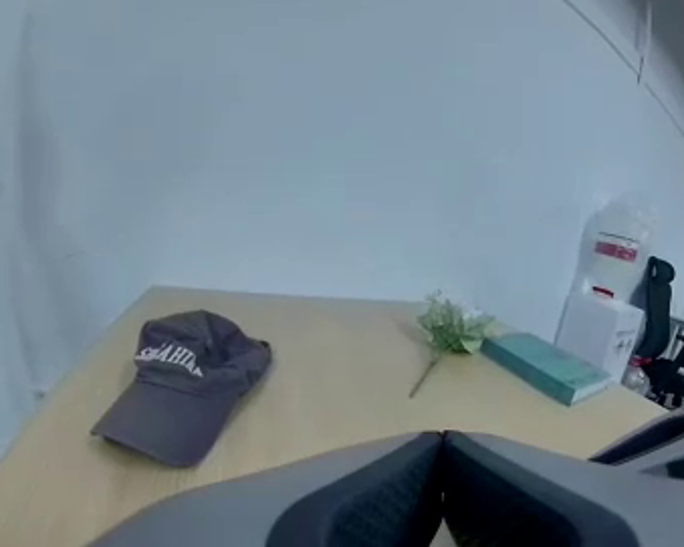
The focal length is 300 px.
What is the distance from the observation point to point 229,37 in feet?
2.501

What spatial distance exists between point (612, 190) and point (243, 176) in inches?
72.37

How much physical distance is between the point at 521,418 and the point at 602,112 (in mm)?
1731

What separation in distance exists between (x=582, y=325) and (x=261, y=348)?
1612 mm

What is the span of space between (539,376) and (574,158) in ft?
4.058

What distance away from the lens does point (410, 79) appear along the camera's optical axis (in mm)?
899

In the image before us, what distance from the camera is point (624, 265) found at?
3.626 feet

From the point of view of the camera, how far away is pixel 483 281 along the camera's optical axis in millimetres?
1128

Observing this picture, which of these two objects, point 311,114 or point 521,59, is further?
point 521,59

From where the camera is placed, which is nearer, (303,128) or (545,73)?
(303,128)

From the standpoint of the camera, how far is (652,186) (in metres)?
1.381

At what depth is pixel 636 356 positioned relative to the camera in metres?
1.486

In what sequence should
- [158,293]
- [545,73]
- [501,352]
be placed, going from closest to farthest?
[501,352], [158,293], [545,73]

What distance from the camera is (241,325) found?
66.5cm

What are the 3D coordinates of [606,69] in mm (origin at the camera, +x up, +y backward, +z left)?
(1197, -1093, -1356)

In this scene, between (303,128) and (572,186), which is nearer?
(303,128)

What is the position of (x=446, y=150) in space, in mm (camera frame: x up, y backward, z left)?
(435, -977, -343)

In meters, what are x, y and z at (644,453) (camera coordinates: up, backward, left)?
(-0.112, -0.105, -0.171)

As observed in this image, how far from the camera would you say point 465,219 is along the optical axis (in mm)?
1049

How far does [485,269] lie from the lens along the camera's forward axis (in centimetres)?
112.1

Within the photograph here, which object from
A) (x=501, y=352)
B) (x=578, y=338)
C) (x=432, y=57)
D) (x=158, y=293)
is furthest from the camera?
(x=578, y=338)

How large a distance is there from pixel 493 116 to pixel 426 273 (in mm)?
667

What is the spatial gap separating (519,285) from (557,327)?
48.9 centimetres
